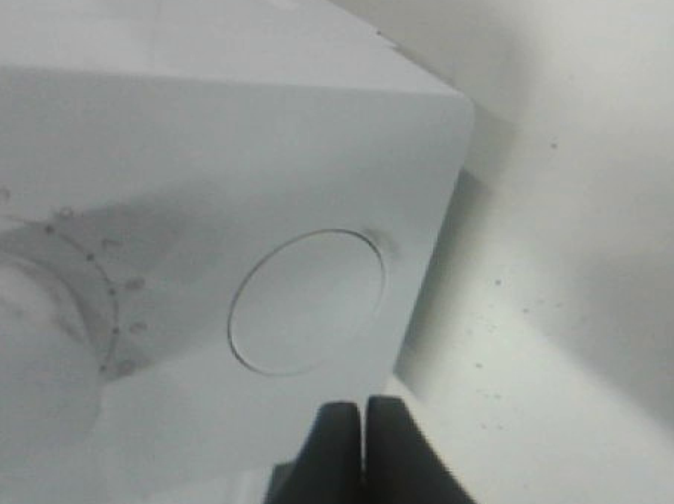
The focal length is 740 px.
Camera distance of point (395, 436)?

Point (395, 436) sits 10.2 cm from the camera.

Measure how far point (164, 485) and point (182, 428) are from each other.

The distance separating point (164, 485) and point (182, 428) is roughly 1.5 cm.

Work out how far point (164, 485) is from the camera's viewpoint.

The scene depth at point (164, 485) is 15.3 cm.

